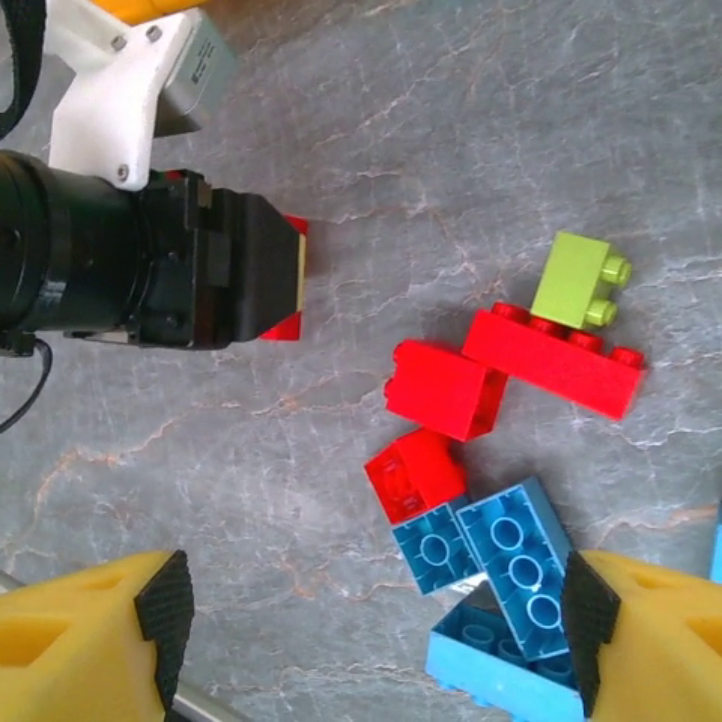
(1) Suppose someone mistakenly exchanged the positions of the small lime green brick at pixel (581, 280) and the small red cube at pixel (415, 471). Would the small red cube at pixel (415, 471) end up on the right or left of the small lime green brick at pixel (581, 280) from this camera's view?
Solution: Right.
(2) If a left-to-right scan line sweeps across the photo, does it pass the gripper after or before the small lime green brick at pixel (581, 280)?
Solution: Before.
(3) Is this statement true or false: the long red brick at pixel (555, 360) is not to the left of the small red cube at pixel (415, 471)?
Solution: True.
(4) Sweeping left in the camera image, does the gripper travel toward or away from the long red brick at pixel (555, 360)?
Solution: Away from.
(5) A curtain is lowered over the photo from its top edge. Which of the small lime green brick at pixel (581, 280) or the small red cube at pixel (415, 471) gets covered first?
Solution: The small lime green brick.
